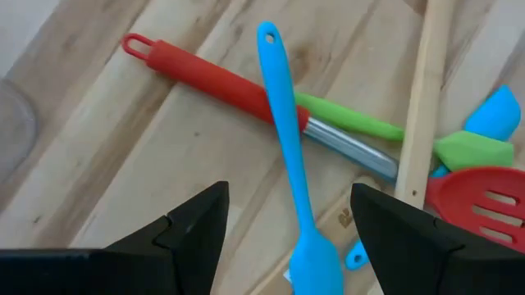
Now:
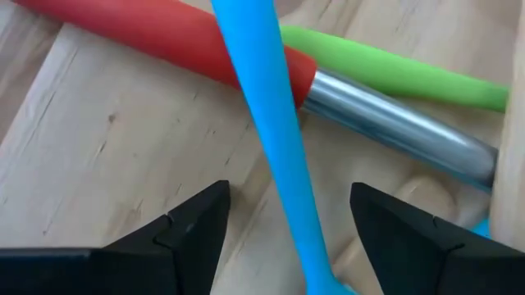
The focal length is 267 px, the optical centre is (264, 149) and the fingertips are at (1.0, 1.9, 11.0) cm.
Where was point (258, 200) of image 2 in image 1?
[273, 184]
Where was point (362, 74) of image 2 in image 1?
[333, 119]
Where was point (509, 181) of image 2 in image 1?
[404, 179]
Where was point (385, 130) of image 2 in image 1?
[345, 149]
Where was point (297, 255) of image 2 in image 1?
[296, 216]
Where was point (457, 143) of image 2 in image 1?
[380, 158]
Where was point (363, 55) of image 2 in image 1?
[333, 110]
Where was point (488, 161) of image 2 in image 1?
[395, 168]
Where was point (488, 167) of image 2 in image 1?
[394, 172]
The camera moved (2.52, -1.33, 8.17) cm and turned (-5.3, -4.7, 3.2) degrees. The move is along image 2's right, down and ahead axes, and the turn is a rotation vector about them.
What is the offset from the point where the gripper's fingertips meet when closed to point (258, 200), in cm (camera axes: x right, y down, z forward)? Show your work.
Match in image 1: (273, 184)
Lens distortion: small
With the camera's turn undone = (273, 184) rotated by (5.3, 4.7, -3.2) degrees = (296, 158)
Parallax in y = 158 - 200 = -42 px
Pixels from centre = 158 - 149 = 9 px
Depth = (focal length × move down - pixels from centre × move ahead) / parallax = (267 × (-1.33) - 9 × 8.17) / (-42) = (-355.11 - 73.53) / (-42) = -428.64 / (-42) = 10.2 cm
Right of the camera = (x - centre x) × depth / focal length = (258 - 264) × 10.2 / 267 = -0.2 cm
Down from the camera = (y - centre y) × depth / focal length = (200 - 149) × 10.2 / 267 = 1.9 cm
From the fingertips = (right, down, depth) - fingertips = (-0.2, 1.9, 10.2) - (1.0, 1.9, 11.0) = (-1.2, 0.0, -0.8) cm
Is that point where the fingertips would close? yes
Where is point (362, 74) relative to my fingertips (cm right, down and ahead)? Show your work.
Match in image 1: (333, 119)
Lens distortion: small
With the camera's turn undone = (333, 119) rotated by (5.3, 4.7, -3.2) degrees = (356, 88)
Parallax in y = 88 - 74 = 14 px
Pixels from centre = 88 - 149 = -61 px
Depth = (focal length × move down - pixels from centre × move ahead) / parallax = (267 × (-1.33) - (-61) × 8.17) / 14 = (-355.11 - (-498.37)) / 14 = 143.26 / 14 = 10.2 cm
Right of the camera = (x - centre x) × depth / focal length = (362 - 264) × 10.2 / 267 = 3.7 cm
Down from the camera = (y - centre y) × depth / focal length = (74 - 149) × 10.2 / 267 = -2.9 cm
From the fingertips = (right, down, depth) - fingertips = (3.7, -2.9, 10.2) - (1.0, 1.9, 11.0) = (2.7, -4.8, -0.8) cm
Is that point where the fingertips would close? no
